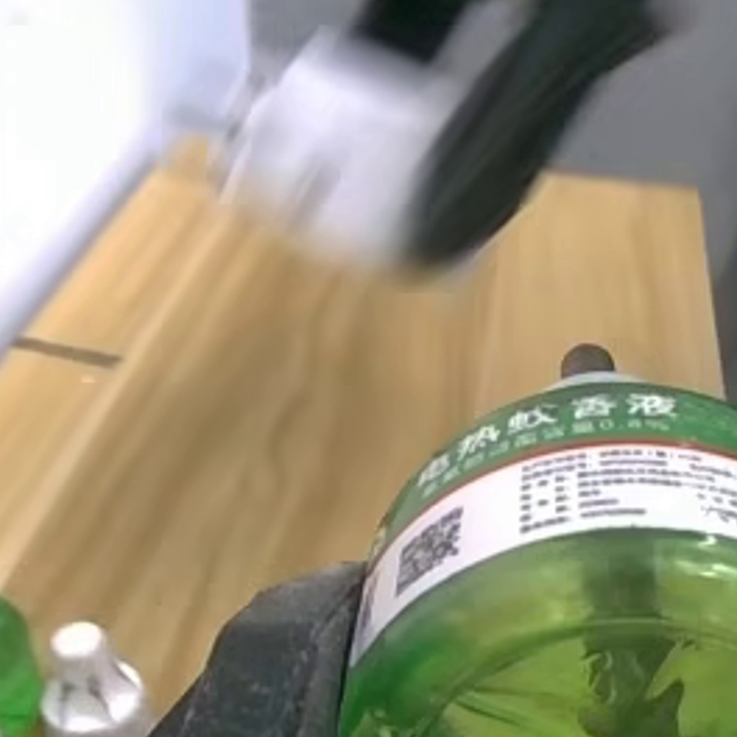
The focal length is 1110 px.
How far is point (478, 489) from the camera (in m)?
0.08
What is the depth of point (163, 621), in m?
0.34
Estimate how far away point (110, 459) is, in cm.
39.2
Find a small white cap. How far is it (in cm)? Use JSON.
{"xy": [90, 699], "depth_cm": 28.6}
